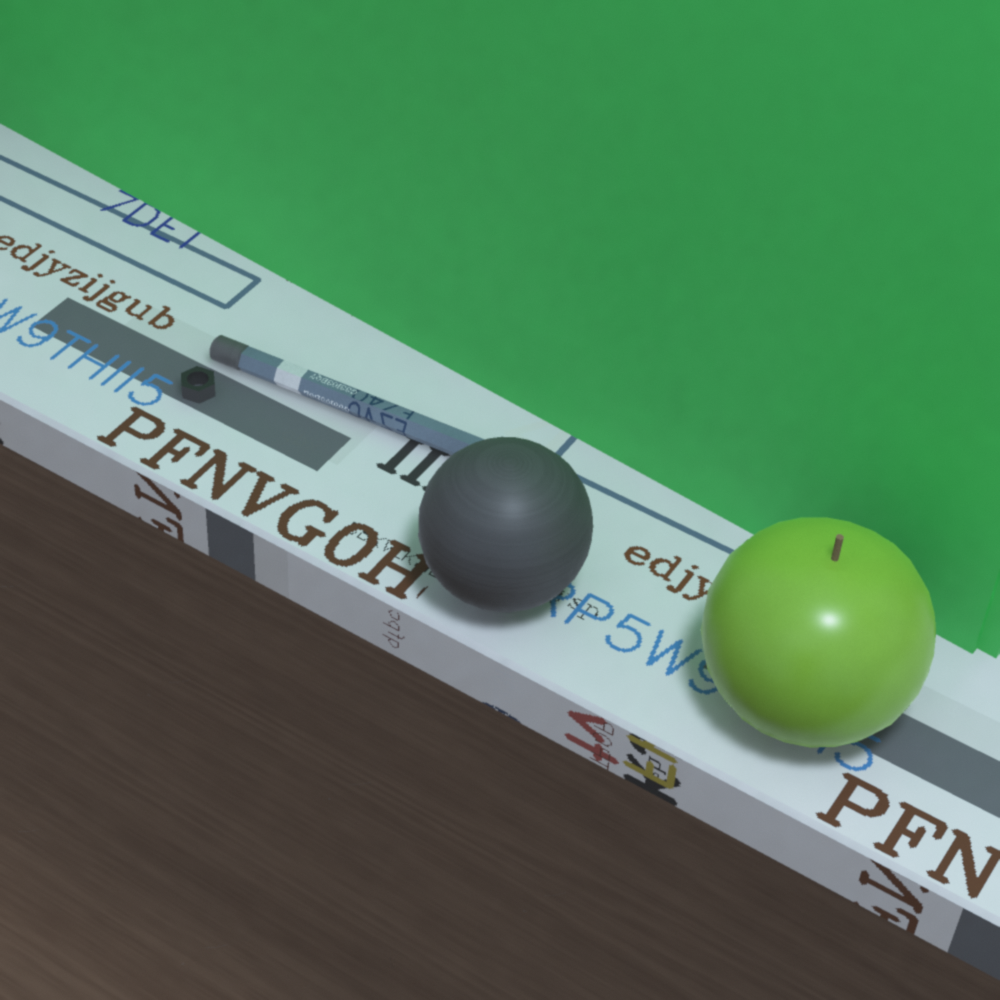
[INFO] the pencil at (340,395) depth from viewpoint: 0.825 m.
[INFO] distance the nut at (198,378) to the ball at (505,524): 0.176 m.
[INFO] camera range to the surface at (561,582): 0.737 m.
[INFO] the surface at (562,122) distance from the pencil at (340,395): 0.151 m.
